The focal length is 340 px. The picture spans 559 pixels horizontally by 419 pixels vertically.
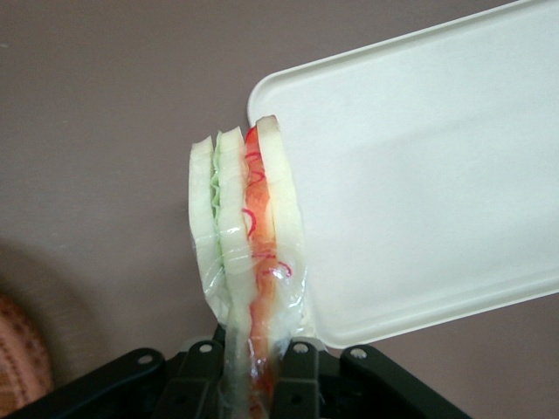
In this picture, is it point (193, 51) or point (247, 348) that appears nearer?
point (247, 348)

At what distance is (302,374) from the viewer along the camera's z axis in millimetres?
103

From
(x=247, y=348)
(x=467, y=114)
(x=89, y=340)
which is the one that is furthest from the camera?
(x=89, y=340)

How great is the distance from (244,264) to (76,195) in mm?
272

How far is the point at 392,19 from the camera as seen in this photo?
0.309 m

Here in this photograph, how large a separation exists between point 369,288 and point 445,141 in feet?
0.512

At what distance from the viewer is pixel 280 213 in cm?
14.1

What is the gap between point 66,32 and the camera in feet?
1.038

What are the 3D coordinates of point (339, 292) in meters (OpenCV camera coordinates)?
(0.055, 0.076, 0.327)

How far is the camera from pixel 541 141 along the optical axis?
313 millimetres

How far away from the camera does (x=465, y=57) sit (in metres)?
0.309

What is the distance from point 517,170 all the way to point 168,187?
33.1cm

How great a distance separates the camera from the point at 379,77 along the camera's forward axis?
31.2cm

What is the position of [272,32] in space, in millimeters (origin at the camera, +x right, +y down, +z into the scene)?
(-8, -168, 312)

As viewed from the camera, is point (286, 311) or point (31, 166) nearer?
point (286, 311)

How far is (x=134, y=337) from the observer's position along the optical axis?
338mm
